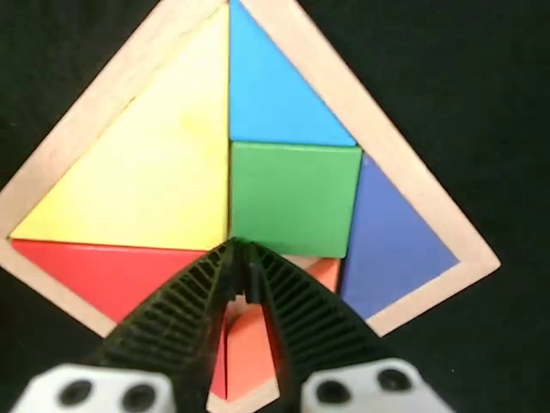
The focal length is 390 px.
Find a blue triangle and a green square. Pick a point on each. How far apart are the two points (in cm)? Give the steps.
Blue triangle: at (276, 107), depth ~ 11.3 cm
Green square: at (293, 191), depth ~ 12.5 cm
Offset across the image ~ 2.5 cm
Depth offset = 12.5 - 11.3 = 1.2 cm
Straight-line distance = sqrt(offset across the image**2 + depth offset**2) = sqrt(2.5**2 + 1.2**2) = 2.8 cm
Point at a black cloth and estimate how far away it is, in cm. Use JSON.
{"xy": [457, 69], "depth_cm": 10.9}
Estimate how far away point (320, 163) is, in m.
0.12
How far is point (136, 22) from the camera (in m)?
0.10
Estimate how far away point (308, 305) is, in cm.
10.0
